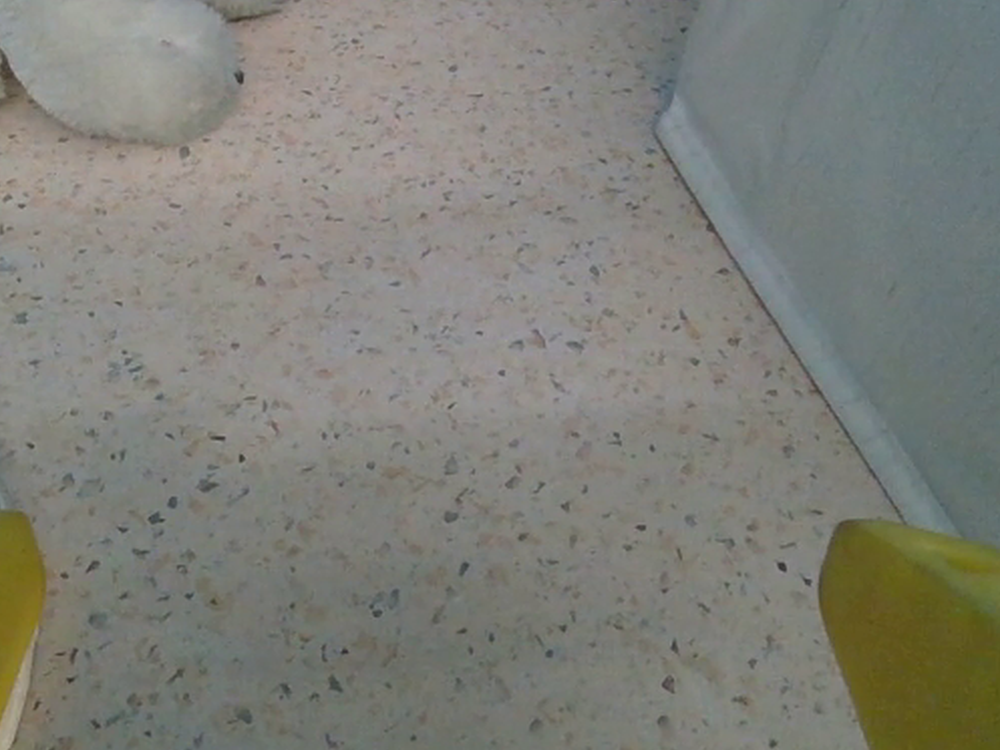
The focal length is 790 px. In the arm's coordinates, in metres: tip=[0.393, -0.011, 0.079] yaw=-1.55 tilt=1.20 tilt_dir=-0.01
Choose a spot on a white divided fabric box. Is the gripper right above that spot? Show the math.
White divided fabric box: at (862, 123)
Spot straight below the gripper: (406, 706)
Gap right in the image ≈ 0.094 m
Gap up in the image ≈ 0.102 m
Image right, in the arm's axes = (cos(yaw), sin(yaw)) = (cos(-1.55), sin(-1.55)) = (0.021, -1.000)
Image up, in the arm's axes = (-sin(yaw), cos(yaw)) = (1.000, 0.021)
Move = gap right · image right + gap up · image up = 0.094 · (0.021, -1.000) + 0.102 · (1.000, 0.021) = (0.104, -0.092) m
New position = tip + move = (0.393, -0.011) + (0.104, -0.092) = (0.497, -0.103) m
Distance to move = √(0.104² + (-0.092)²) = 0.139 m
Lined up (within 0.02 m)? 0.139 ≥ 0.02, so no
